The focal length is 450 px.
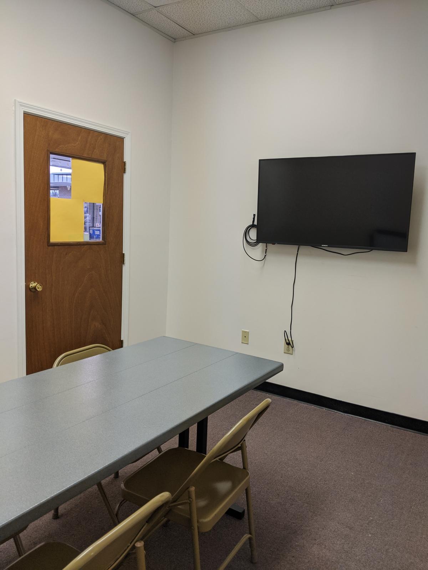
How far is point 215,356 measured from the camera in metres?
2.41

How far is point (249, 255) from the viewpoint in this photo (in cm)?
391

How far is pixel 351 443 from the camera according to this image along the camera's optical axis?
120 inches

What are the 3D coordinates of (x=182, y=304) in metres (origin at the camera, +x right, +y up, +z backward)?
(-0.31, -0.19, -4.36)

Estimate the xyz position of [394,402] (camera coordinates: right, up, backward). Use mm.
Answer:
(1340, -871, -3344)

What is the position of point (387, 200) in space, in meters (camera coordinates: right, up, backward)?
(1.20, 0.59, -3.12)

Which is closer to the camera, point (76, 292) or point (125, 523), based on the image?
point (125, 523)

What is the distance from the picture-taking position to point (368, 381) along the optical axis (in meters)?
3.43

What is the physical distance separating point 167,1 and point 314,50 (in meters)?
1.17

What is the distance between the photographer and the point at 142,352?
96.5 inches

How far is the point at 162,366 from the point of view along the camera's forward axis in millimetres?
2219

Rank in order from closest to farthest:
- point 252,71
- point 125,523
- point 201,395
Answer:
point 125,523 → point 201,395 → point 252,71

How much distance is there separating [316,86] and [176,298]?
2.24 meters

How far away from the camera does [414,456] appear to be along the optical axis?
115 inches

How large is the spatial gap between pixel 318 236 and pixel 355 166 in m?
0.56

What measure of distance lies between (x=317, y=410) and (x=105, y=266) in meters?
2.07

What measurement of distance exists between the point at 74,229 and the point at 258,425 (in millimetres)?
2007

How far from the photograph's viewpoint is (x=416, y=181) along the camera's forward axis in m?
3.12

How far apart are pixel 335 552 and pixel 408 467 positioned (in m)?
1.00

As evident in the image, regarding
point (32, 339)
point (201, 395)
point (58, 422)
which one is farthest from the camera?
point (32, 339)

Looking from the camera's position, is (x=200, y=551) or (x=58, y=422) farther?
(x=200, y=551)

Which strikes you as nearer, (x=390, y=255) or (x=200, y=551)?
(x=200, y=551)

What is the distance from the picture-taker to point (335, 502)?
2.41 m
